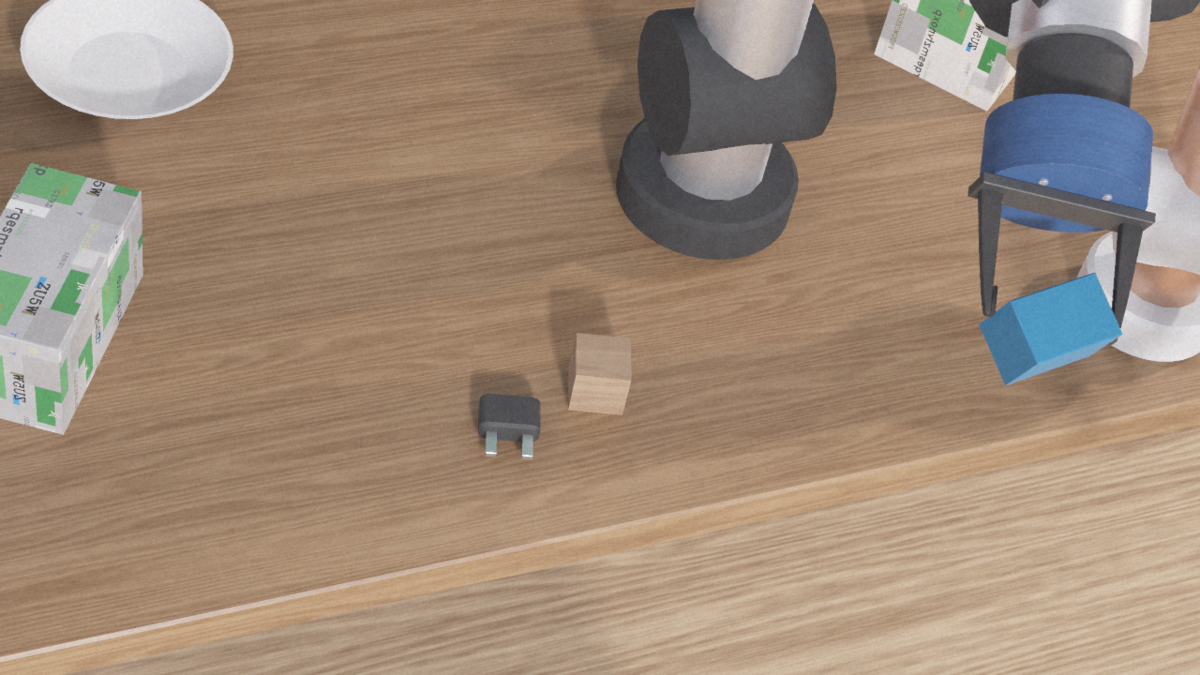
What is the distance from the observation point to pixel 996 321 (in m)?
1.019

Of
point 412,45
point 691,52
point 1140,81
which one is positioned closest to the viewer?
point 691,52

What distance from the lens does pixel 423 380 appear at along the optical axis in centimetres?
129.0

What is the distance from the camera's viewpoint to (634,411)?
51.17 inches

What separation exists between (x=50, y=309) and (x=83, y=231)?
0.212ft

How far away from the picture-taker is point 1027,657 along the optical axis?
1.974m

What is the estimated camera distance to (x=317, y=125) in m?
1.425

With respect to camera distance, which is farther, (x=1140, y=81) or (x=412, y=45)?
(x=1140, y=81)

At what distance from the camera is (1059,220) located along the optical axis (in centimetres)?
107.0

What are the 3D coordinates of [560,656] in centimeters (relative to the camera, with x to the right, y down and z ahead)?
(-3.6, 29.2, 189.4)

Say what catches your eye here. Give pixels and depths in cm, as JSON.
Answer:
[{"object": "plug", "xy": [509, 422], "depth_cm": 125.7}]

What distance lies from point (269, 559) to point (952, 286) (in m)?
0.514

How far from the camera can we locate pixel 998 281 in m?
1.427

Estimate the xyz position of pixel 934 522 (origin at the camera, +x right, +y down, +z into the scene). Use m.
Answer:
(0.333, 0.185, 2.065)

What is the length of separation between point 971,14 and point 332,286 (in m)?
0.512

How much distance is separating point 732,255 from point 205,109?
0.374 m

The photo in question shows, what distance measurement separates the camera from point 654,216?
4.530 feet

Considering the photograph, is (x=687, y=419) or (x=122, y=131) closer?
(x=687, y=419)
